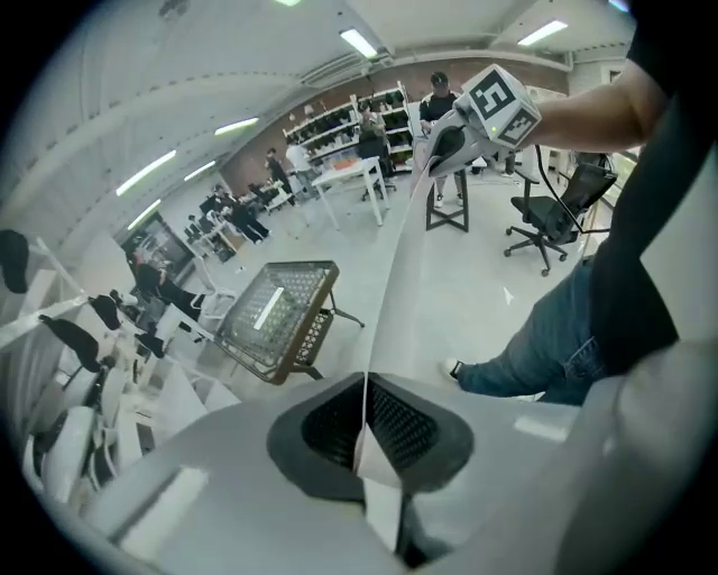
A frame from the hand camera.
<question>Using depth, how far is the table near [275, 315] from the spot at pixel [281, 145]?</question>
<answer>4.64m.</answer>
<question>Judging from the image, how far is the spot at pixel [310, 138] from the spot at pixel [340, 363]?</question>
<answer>4.35m.</answer>
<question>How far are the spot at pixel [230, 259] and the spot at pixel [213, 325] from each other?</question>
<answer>2.91m.</answer>
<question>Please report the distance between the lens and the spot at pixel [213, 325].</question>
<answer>1.21m.</answer>
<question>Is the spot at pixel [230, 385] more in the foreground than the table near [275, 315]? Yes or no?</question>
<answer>No.</answer>
